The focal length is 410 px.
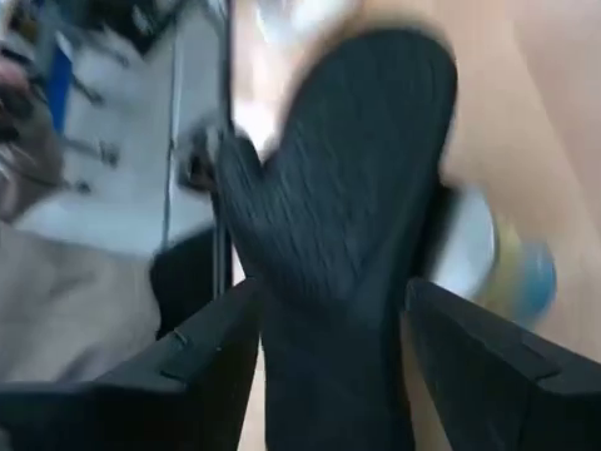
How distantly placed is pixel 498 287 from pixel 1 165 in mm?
760

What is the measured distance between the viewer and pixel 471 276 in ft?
0.55

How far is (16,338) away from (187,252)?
0.29 metres

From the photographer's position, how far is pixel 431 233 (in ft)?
0.60

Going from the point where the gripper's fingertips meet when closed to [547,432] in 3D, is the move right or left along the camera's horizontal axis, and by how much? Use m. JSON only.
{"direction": "right", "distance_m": 0.023}

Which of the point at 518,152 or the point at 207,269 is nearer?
the point at 518,152

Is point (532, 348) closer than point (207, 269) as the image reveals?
Yes

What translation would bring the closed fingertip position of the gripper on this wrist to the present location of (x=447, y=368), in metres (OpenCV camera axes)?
(0.020, 0.010, -0.027)

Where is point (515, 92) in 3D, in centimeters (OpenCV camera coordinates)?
(14.5, -9.0, 27.4)

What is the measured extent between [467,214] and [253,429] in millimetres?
292

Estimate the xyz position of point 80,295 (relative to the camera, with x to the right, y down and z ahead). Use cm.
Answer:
(-37.7, 11.9, 69.3)

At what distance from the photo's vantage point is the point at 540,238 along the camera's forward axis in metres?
0.24

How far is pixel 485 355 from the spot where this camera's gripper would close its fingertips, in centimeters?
4.6

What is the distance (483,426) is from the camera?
7.0cm

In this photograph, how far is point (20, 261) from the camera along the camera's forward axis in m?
0.64

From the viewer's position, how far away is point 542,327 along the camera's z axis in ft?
0.75

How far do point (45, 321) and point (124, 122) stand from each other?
230.5 centimetres

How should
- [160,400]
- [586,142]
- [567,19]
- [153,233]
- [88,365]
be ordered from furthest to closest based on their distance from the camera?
[153,233] > [88,365] > [567,19] > [586,142] > [160,400]

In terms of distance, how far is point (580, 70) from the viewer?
0.25 m

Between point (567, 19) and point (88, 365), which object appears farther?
point (88, 365)

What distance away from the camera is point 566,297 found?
0.734 ft

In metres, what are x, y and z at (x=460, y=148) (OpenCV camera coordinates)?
(0.115, -0.055, 0.293)

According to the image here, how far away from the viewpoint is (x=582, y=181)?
23.3 cm

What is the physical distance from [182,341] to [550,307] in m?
0.23

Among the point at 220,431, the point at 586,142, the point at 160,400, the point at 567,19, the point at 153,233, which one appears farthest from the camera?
the point at 153,233

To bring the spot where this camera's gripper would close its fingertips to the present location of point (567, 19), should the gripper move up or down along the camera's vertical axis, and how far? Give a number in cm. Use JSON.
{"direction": "up", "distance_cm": 15.2}
